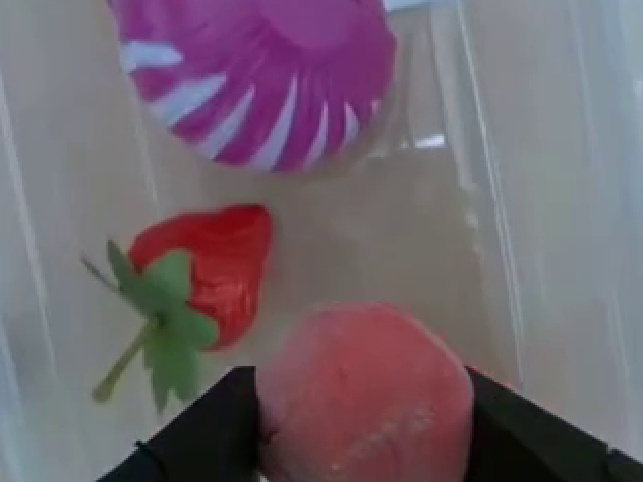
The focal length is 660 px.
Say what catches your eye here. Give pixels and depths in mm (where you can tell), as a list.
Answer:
- small strawberry [202,277]: 131 mm
- magenta ball [251,35]: 112 mm
- pale red round fruit [363,409]: 85 mm
- clear walls [601,216]

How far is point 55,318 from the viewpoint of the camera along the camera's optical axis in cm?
16.9

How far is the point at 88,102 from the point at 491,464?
13.2cm

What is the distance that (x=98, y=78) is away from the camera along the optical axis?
0.164 m

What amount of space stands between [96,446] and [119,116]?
3.43 inches

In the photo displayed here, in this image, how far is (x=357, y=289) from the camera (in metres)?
0.159

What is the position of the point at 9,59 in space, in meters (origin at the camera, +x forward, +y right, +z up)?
(0.168, -0.081, 0.047)

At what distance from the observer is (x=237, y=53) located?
0.367 feet

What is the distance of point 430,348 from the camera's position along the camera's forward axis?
9.2cm

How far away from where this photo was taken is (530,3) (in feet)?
0.495

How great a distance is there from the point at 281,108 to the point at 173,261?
38mm

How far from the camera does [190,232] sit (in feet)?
0.454

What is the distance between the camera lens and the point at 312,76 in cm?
11.7

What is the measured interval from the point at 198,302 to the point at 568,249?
8.4cm

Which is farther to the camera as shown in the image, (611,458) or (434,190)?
(434,190)

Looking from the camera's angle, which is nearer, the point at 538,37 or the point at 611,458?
the point at 611,458

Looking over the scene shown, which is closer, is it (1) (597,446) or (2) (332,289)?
(1) (597,446)

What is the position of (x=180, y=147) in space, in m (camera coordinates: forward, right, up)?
(0.163, -0.035, 0.023)
